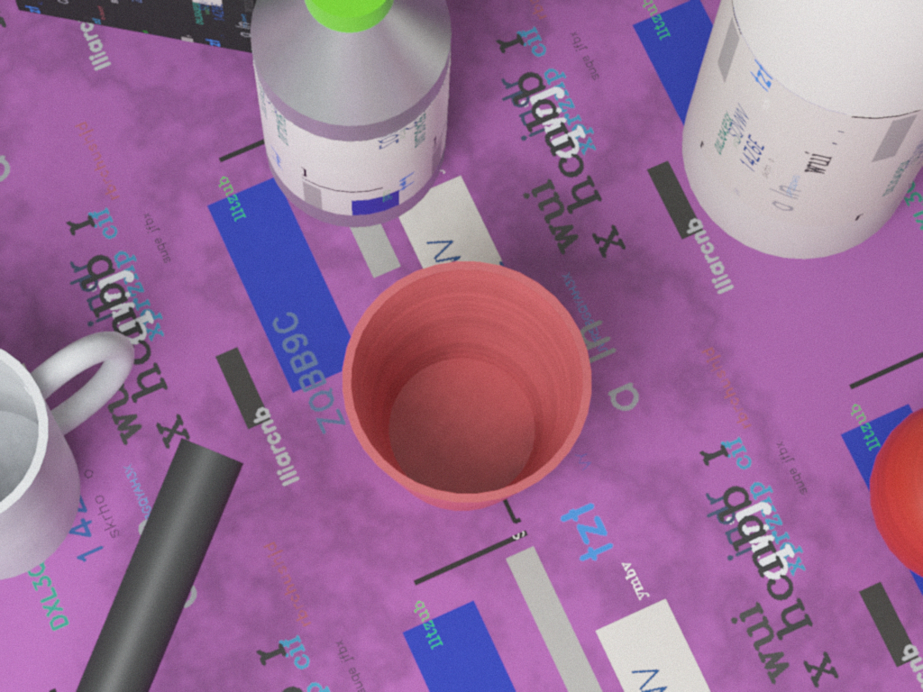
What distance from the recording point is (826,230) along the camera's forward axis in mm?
976

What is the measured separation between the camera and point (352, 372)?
918mm

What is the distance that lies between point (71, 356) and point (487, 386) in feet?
0.54

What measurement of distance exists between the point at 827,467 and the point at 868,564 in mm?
39

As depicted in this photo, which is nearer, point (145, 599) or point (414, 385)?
point (145, 599)

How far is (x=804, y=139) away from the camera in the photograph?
890 millimetres

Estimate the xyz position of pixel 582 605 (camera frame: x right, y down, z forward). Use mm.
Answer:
(44, 94, 973)

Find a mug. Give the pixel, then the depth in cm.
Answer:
[54,462], 90.9 cm

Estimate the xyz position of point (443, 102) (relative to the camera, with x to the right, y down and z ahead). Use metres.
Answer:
(-0.006, -0.085, 0.940)

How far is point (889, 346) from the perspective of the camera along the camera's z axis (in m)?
1.00

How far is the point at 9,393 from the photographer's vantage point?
0.95m

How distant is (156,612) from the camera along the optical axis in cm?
85.3

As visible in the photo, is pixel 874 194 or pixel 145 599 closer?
pixel 145 599

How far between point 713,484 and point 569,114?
0.500 feet

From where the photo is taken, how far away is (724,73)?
2.974 ft

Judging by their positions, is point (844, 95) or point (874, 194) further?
point (874, 194)

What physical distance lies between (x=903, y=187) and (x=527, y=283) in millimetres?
146

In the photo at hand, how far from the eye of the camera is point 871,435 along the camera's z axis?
0.99 metres
